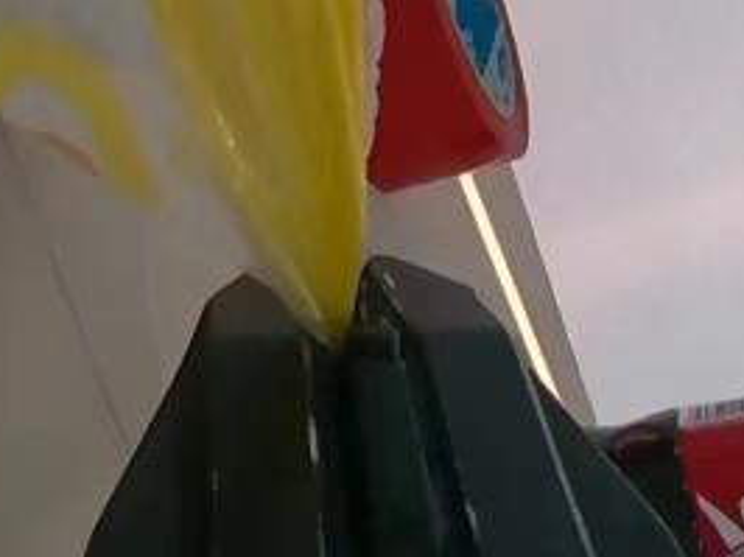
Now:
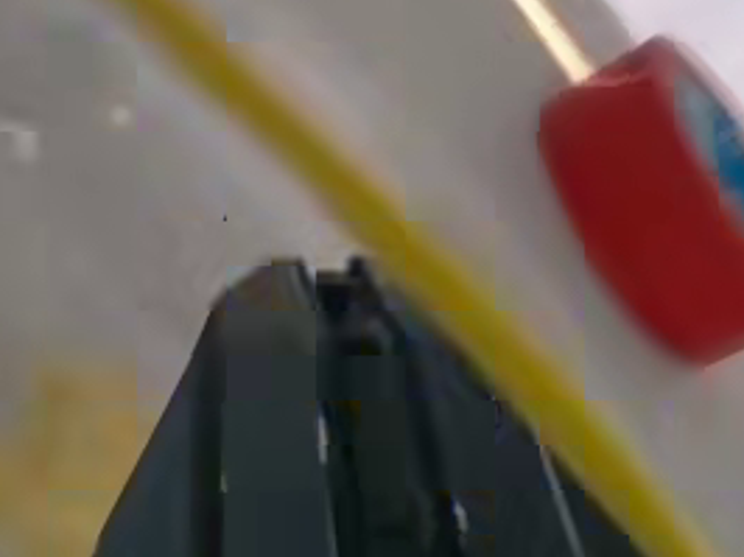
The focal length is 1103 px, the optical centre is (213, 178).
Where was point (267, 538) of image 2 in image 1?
on the gripper
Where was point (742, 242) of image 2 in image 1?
[458, 62]
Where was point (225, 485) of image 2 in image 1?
on the gripper
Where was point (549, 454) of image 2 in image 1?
on the gripper
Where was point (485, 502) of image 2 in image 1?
on the gripper
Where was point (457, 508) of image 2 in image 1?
on the gripper
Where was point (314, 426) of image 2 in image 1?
on the gripper
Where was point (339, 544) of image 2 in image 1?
on the gripper
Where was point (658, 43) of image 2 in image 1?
out of view
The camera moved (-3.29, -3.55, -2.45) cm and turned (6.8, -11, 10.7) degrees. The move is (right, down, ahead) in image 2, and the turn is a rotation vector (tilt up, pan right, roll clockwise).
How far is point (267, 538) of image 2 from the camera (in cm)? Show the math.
Same point in image 1: it moves with the camera, so can't triangulate
Estimated depth ~ 6.3 cm
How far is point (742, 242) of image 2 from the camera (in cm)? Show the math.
Same point in image 1: (458, 62)
Lens distortion: small
With the camera's turn undone = (458, 62) rotated by (-6.8, 11, -10.7) degrees = (673, 124)
Disparity in y = 124 - 242 = -118 px
Pixels from centre = 124 - 178 = -54 px
Depth = (focal length * move down - pixels from centre * move ahead) / disparity = (1103 * (-3.55) - (-54) * (-2.45)) / (-118) = (-3915.65 - 132.3) / (-118) = -4047.95 / (-118) = 34.3 cm
